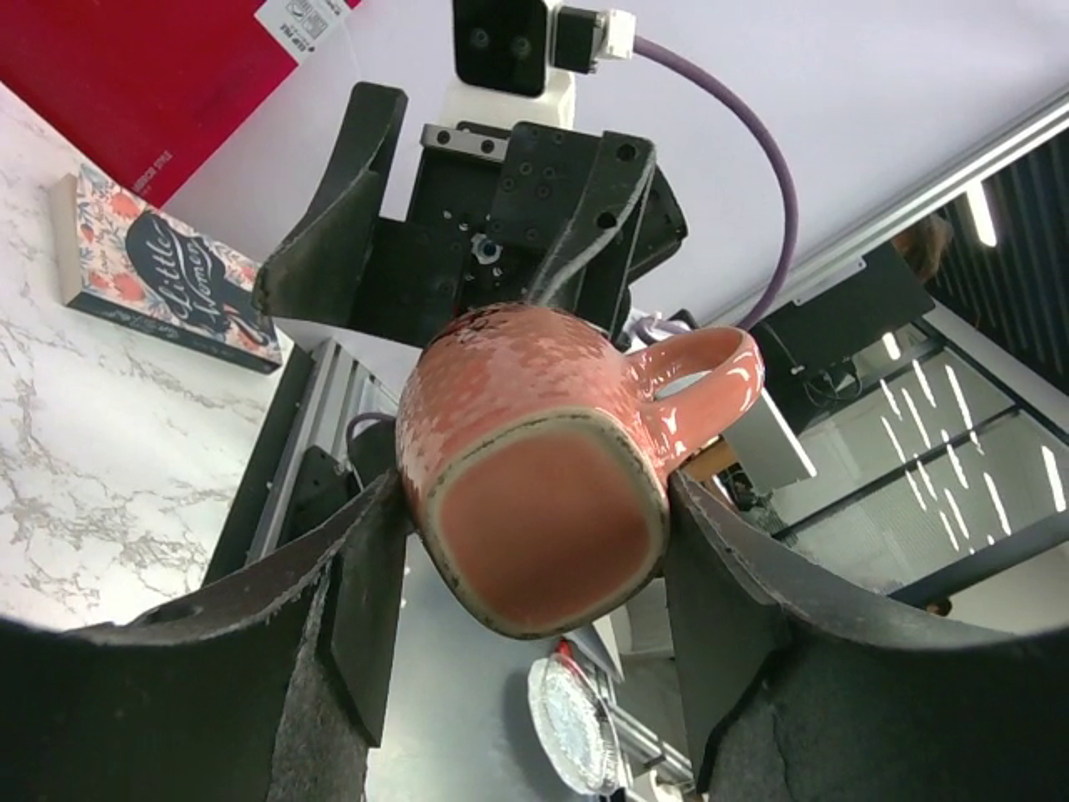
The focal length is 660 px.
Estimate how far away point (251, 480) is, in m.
0.564
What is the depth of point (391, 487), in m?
0.131
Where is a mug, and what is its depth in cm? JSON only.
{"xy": [540, 443], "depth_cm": 11.4}
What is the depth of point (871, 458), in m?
4.341
